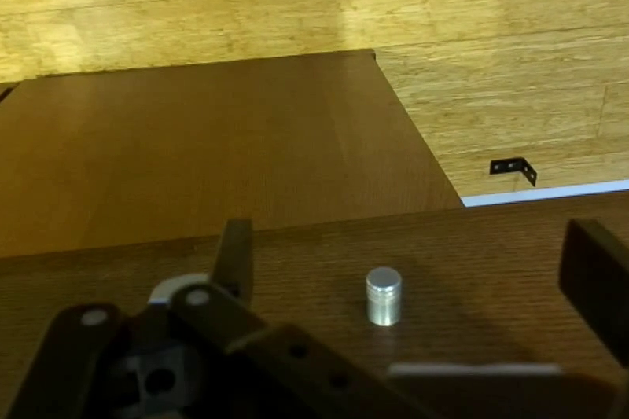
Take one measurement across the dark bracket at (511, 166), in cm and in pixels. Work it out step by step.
Real size ≈ 12.2 cm
Edges: (492, 161), (537, 174)
Size in pixels = √((537 − 492)² + (174 − 161)²) = 47 px
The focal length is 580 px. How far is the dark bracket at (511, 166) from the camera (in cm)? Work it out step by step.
Distance from the camera = focal length × real size ÷ size in pixels = 580 × 12.2 ÷ 47 = 150.6 cm
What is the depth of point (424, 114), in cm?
136.7
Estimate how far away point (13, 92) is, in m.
1.142
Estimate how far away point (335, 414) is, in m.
0.079
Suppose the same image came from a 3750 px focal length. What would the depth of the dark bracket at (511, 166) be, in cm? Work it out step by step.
Distance from the camera = focal length × real size ÷ size in pixels = 3750 × 12.2 ÷ 47 = 973.4 cm
